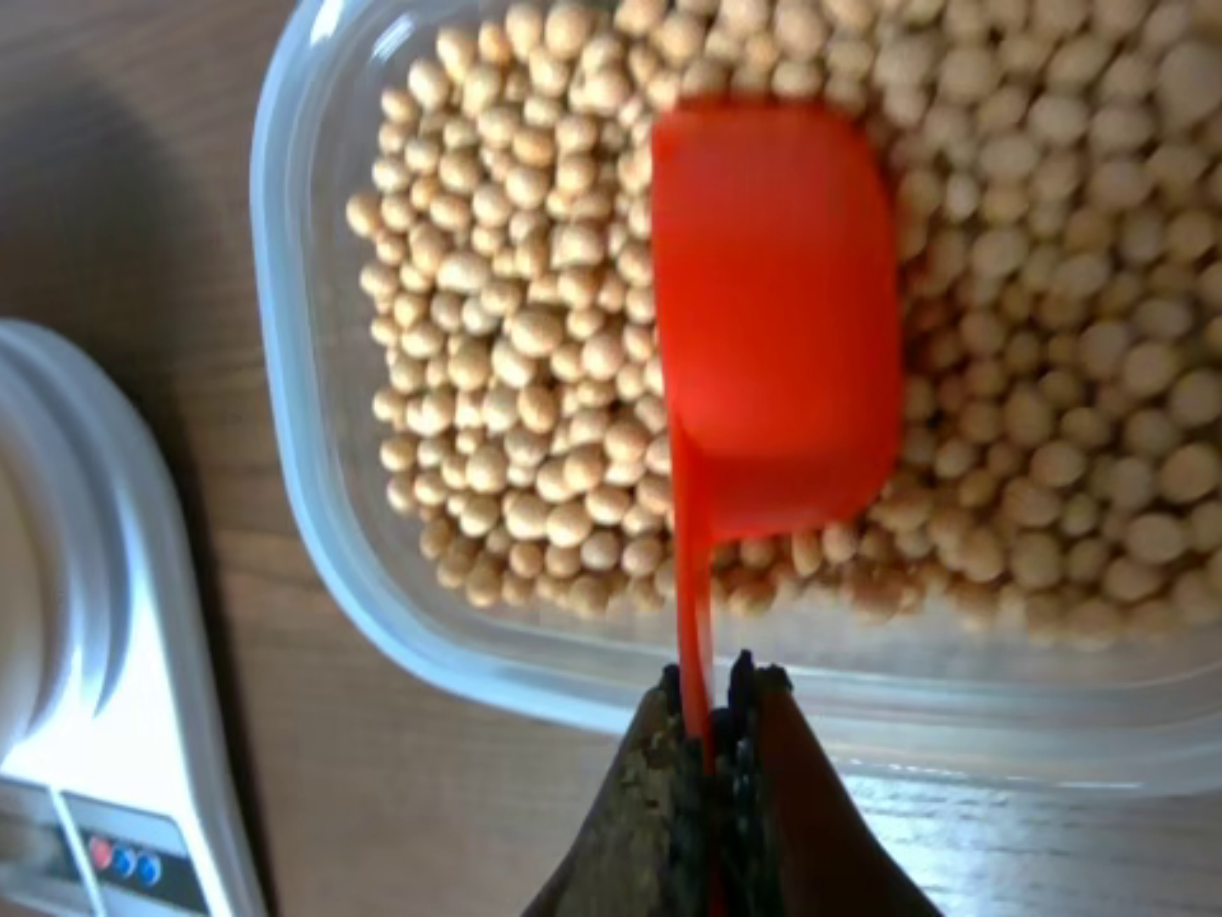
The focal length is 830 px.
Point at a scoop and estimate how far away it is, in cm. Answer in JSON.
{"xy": [772, 227], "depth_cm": 10.2}
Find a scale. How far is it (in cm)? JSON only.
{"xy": [105, 831], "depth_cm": 28.2}
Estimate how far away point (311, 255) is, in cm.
13.4
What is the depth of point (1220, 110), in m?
0.09
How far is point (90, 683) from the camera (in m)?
0.25
